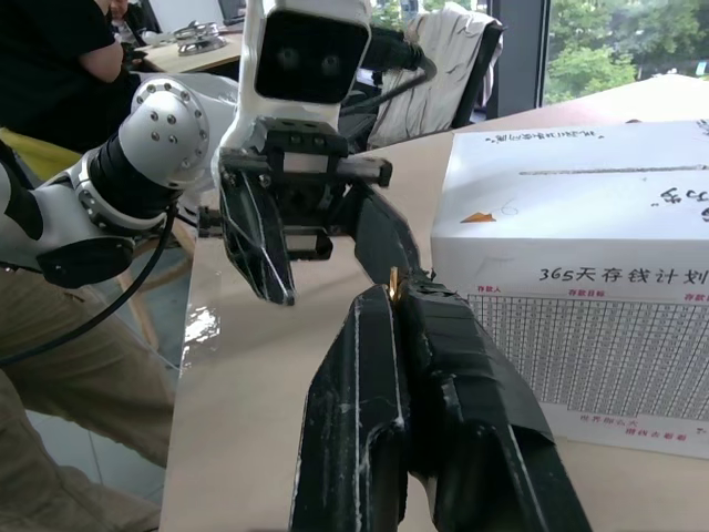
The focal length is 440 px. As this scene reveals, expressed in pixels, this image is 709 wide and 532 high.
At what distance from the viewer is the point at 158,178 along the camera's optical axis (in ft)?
0.914

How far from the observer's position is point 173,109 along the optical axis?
0.845 ft

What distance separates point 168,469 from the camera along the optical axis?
27.6 centimetres

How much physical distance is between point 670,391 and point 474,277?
113 mm

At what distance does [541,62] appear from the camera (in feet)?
3.602

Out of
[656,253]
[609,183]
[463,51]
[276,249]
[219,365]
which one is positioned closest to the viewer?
[276,249]

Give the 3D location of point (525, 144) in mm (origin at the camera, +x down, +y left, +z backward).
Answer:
(-69, -103, -258)

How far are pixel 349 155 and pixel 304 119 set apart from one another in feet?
0.089

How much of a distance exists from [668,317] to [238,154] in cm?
20.4

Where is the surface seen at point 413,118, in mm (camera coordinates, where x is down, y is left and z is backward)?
(-334, -146, -1021)

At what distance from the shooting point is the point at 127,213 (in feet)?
0.980

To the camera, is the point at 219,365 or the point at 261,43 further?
the point at 219,365

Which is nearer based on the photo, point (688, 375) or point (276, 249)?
point (276, 249)

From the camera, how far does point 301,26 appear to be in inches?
6.43

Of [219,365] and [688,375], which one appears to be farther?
[219,365]

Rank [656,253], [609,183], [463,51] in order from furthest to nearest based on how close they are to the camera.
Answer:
[463,51] → [609,183] → [656,253]

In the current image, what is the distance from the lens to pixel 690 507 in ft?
0.722

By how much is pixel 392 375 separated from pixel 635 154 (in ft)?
0.751

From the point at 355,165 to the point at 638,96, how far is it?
57.2 cm

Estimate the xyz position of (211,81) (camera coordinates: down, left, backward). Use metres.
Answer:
(-0.122, 0.095, -0.295)

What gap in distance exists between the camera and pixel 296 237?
0.683ft

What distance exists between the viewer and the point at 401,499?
6.2 cm

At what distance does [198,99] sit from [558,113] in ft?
1.693
